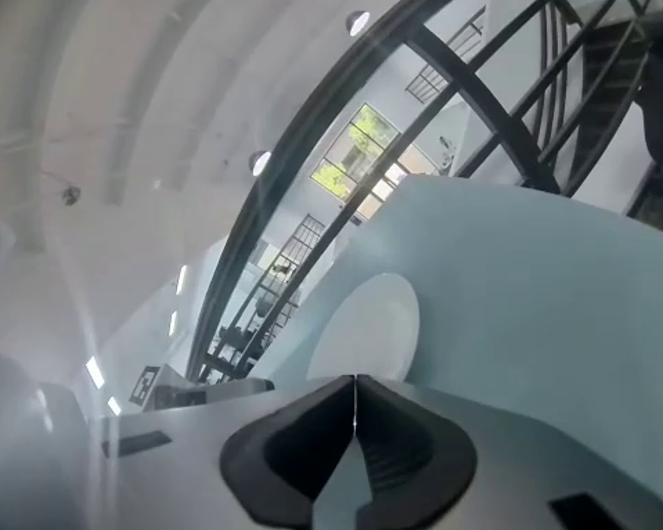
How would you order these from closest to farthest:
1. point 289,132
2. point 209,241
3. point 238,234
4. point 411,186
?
point 411,186 < point 289,132 < point 238,234 < point 209,241

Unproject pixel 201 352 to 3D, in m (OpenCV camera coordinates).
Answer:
(-0.628, 0.405, 0.883)

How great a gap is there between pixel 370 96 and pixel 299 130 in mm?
7918

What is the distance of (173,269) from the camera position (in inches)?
118.76

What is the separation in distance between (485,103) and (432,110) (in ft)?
0.468

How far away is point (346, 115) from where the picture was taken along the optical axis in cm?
641.6

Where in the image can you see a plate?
(368, 324)

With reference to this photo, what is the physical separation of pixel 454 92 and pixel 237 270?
806 mm

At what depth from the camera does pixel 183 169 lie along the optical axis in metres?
3.890

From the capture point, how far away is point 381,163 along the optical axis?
1.621 ft

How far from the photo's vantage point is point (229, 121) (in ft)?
13.090

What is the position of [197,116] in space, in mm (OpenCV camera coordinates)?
(-2601, -2791, 3211)

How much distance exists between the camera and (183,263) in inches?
127.69

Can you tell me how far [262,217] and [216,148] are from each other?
17.177ft

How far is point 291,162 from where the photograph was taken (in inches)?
19.76

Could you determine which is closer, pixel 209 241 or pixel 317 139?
pixel 317 139

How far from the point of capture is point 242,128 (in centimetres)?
456.1

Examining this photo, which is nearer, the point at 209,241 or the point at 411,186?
the point at 411,186
